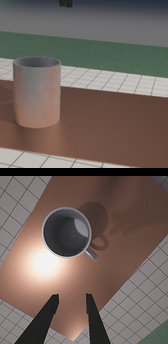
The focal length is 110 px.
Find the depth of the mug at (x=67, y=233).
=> I'd say 25.5 cm.
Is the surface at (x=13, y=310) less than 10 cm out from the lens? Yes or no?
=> no
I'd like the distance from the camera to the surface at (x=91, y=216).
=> Estimated at 25.0 cm.
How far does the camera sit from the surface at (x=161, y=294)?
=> It's about 29.5 cm away.
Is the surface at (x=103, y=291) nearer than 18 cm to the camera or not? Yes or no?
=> no
